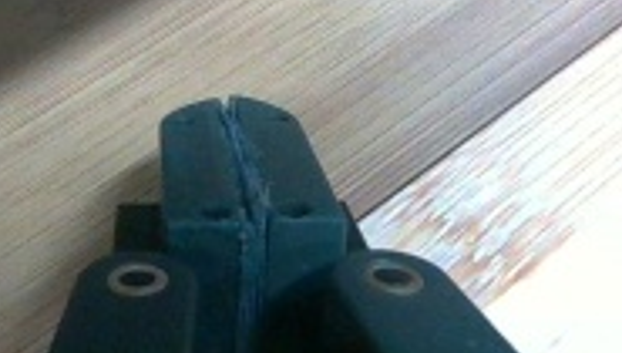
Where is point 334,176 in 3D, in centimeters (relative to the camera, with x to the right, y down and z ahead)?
(0.3, 0.0, 11.8)

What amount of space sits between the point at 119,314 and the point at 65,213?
5.3cm

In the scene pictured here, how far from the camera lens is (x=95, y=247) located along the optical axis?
0.360ft

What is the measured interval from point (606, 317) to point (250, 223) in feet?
0.204

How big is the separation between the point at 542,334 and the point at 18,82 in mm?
93

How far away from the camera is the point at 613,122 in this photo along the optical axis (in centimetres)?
11.9

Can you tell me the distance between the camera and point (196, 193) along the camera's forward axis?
78 mm

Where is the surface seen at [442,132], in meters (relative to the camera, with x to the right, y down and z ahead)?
(0.020, -0.007, 0.123)

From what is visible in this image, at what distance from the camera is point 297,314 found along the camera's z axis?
0.080 meters

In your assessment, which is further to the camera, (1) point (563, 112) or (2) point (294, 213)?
(1) point (563, 112)

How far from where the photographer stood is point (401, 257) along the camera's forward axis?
78 millimetres

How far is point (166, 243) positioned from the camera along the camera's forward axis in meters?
0.075

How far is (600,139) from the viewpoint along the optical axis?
4.62 inches

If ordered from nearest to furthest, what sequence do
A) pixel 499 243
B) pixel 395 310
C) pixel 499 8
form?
pixel 395 310 < pixel 499 243 < pixel 499 8

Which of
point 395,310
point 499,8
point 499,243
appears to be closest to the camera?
point 395,310

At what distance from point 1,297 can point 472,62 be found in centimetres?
8.6

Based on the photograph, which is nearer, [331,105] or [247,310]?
[247,310]

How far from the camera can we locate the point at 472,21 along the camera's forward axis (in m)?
0.134

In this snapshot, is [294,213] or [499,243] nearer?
[294,213]

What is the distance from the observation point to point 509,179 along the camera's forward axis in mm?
113

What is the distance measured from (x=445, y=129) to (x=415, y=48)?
0.017m

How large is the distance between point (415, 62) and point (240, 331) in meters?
0.067

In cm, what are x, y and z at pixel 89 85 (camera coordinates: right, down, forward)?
(-3.9, -1.6, 12.4)
